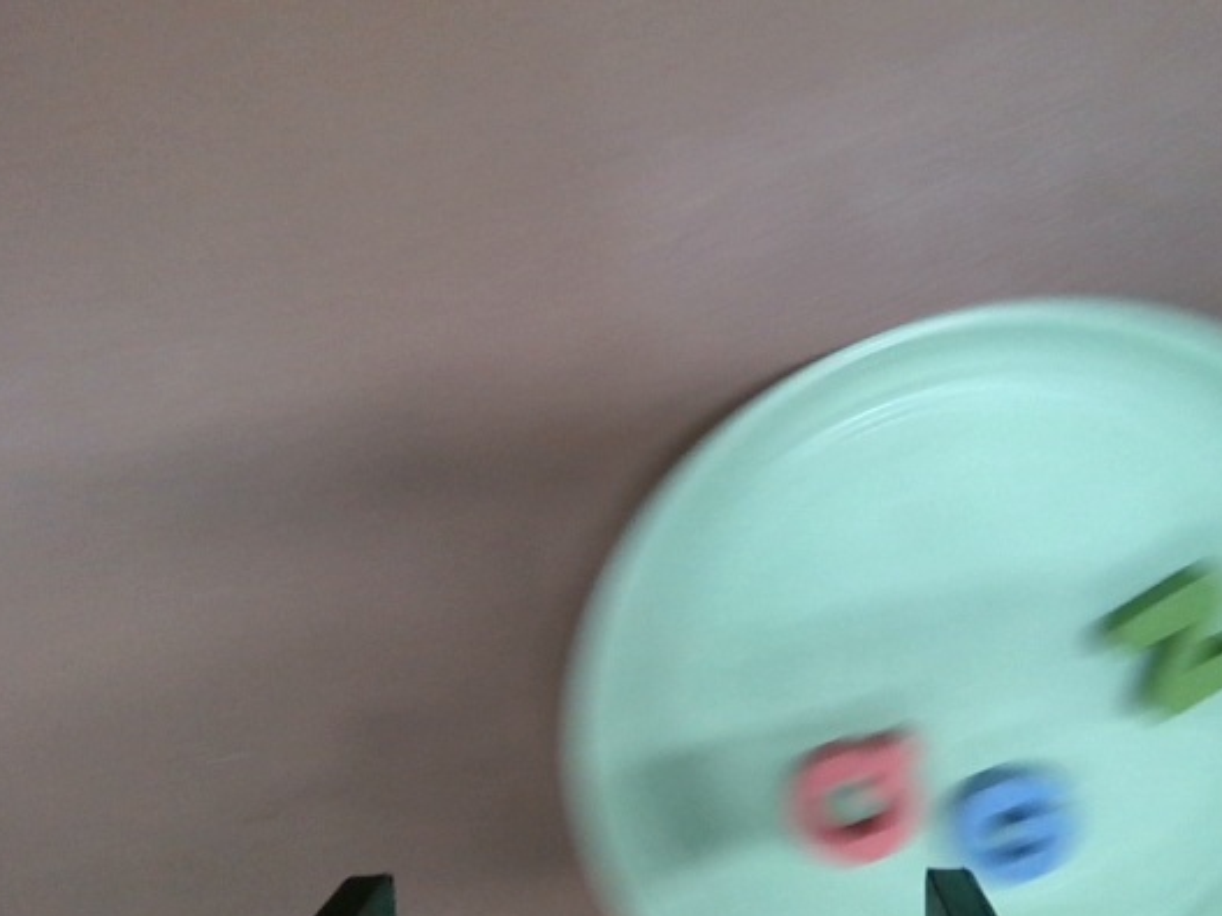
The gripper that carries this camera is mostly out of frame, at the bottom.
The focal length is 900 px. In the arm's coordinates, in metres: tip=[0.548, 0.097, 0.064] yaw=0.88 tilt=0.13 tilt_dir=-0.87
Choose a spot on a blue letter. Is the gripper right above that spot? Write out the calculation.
Blue letter: at (1012, 826)
Where the gripper would land: (679, 739)
Gap right in the picture ≈ 0.085 m
Gap up in the picture ≈ -0.026 m
Picture right, in the arm's axes = (cos(yaw), sin(yaw)) = (cos(0.88), sin(0.88)) = (0.637, 0.771)
Picture up, in the arm's axes = (-sin(yaw), cos(yaw)) = (-0.771, 0.637)
Move = gap right · picture right + gap up · picture up = 0.085 · (0.637, 0.771) + (-0.026) · (-0.771, 0.637) = (0.074, 0.049) m
Target = tip + move = (0.548, 0.097) + (0.074, 0.049) = (0.622, 0.146) m
Distance to move = √(0.074² + 0.049²) = 0.089 m
Lined up (within 0.02 m)? 0.089 ≥ 0.02, so no
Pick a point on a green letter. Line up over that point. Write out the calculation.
Green letter: at (1183, 638)
Where the gripper would land: (679, 739)
Gap right in the picture ≈ 0.123 m
Gap up in the picture ≈ 0.026 m
Picture right, in the arm's axes = (cos(yaw), sin(yaw)) = (cos(0.88), sin(0.88)) = (0.637, 0.771)
Picture up, in the arm's axes = (-sin(yaw), cos(yaw)) = (-0.771, 0.637)
Move = gap right · picture right + gap up · picture up = 0.123 · (0.637, 0.771) + 0.026 · (-0.771, 0.637) = (0.058, 0.111) m
Target = tip + move = (0.548, 0.097) + (0.058, 0.111) = (0.606, 0.208) m
Distance to move = √(0.058² + 0.111²) = 0.125 m
Lined up before the move (within 0.02 m)? 0.125 ≥ 0.02, so no
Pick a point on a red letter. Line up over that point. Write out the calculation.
Red letter: at (852, 798)
Where the gripper would land: (679, 739)
Gap right in the picture ≈ 0.044 m
Gap up in the picture ≈ -0.018 m
Picture right, in the arm's axes = (cos(yaw), sin(yaw)) = (cos(0.88), sin(0.88)) = (0.637, 0.771)
Picture up, in the arm's axes = (-sin(yaw), cos(yaw)) = (-0.771, 0.637)
Move = gap right · picture right + gap up · picture up = 0.044 · (0.637, 0.771) + (-0.018) · (-0.771, 0.637) = (0.042, 0.022) m
Target = tip + move = (0.548, 0.097) + (0.042, 0.022) = (0.590, 0.119) m
Distance to move = √(0.042² + 0.022²) = 0.047 m
Lined up before the move (within 0.02 m)? 0.047 ≥ 0.02, so no
